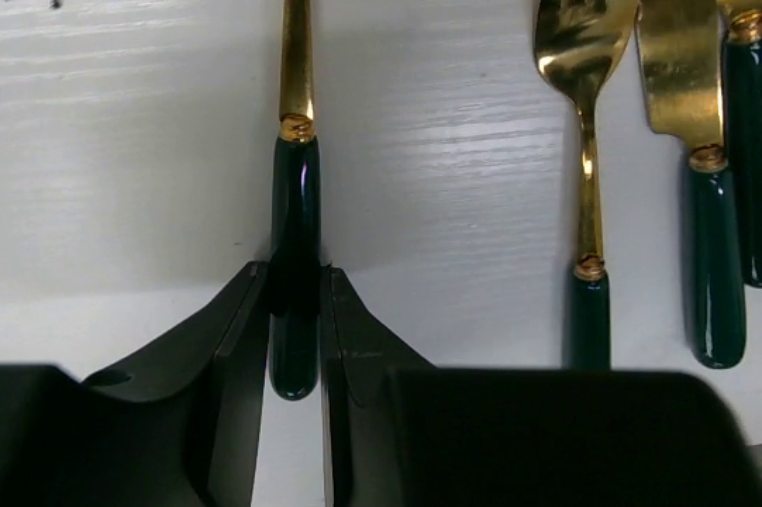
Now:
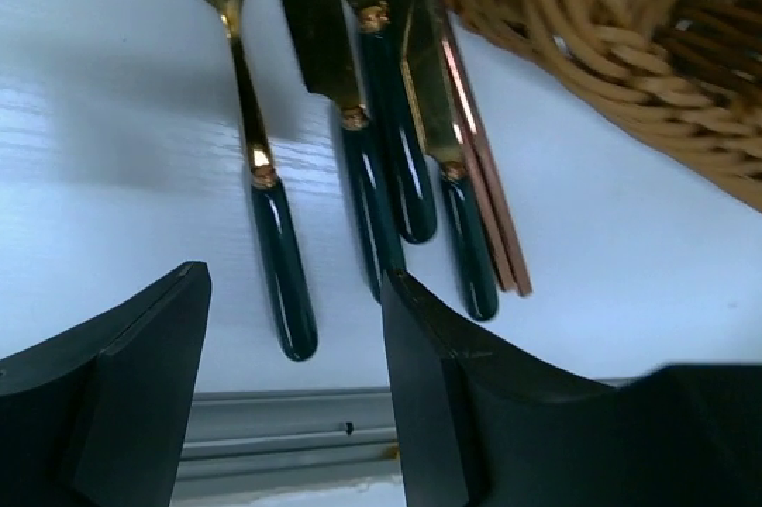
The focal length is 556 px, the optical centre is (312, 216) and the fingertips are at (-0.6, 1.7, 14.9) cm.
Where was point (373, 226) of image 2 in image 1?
[714, 280]
